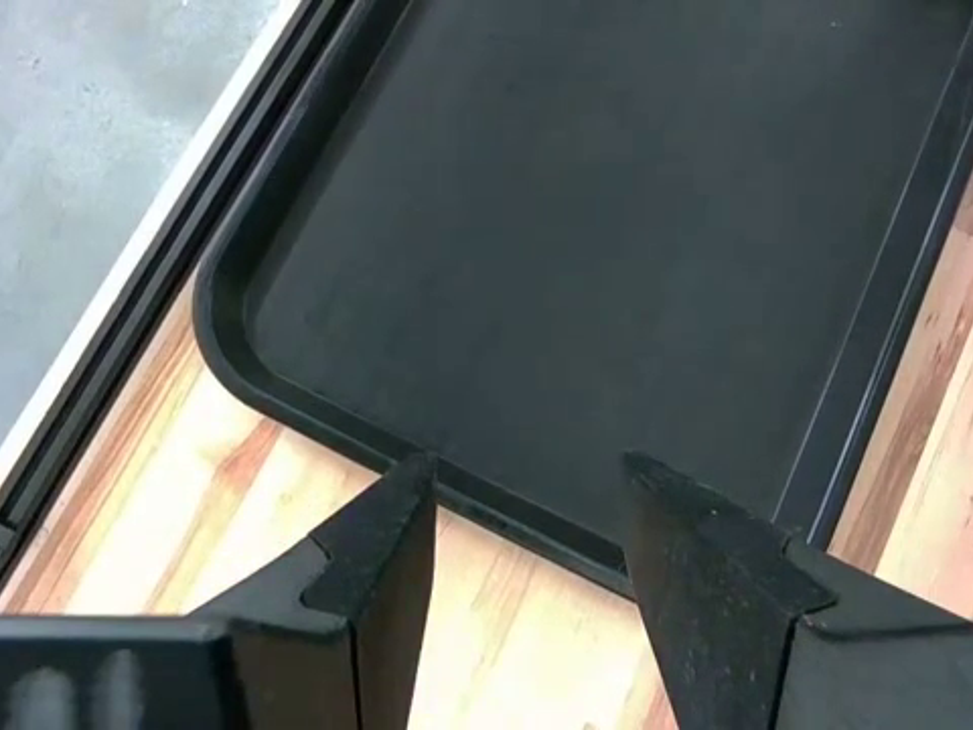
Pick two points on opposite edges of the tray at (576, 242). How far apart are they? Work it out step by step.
True size ≈ 36.0 cm
Opposite edges: (298, 95), (907, 329)
Size in the image = √((907 - 298)² + (329 - 95)²) = 652 px
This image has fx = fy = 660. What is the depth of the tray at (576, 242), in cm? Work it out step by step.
Distance = focal length × true size / size in the image = 660 × 36.0 / 652 = 36.4 cm
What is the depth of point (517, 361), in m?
0.363
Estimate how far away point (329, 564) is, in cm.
6.7
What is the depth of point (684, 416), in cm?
35.2
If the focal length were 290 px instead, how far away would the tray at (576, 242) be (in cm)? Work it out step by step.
Distance = focal length × true size / size in the image = 290 × 36.0 / 652 = 16.0 cm
